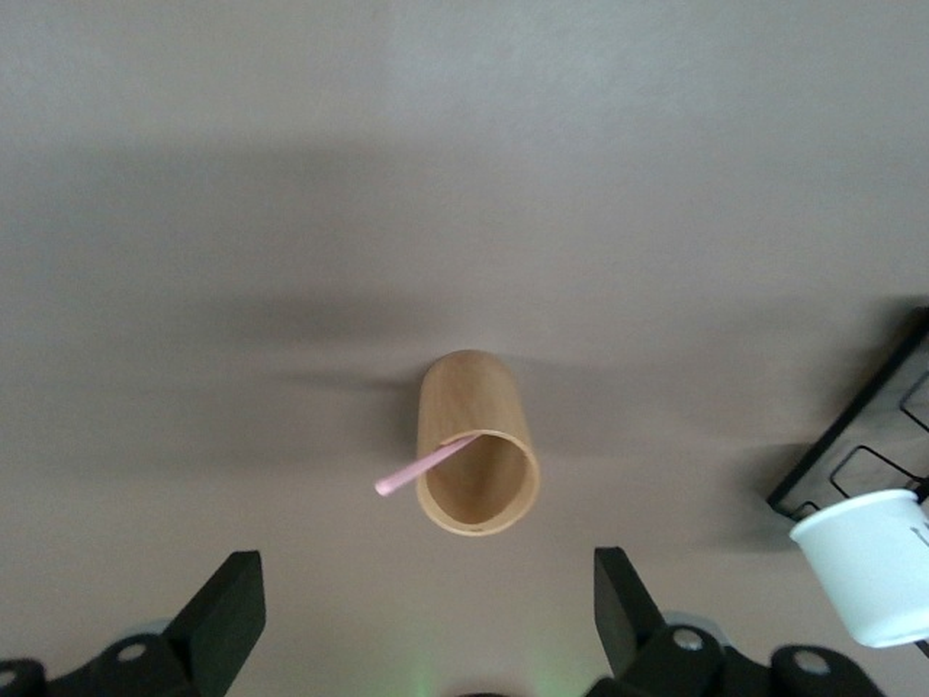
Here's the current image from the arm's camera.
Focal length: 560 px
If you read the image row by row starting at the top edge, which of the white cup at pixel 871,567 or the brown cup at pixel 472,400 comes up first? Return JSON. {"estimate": "the brown cup"}
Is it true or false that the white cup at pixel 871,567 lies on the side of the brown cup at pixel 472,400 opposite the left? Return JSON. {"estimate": "true"}
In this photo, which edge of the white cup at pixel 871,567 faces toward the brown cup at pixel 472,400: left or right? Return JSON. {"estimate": "left"}
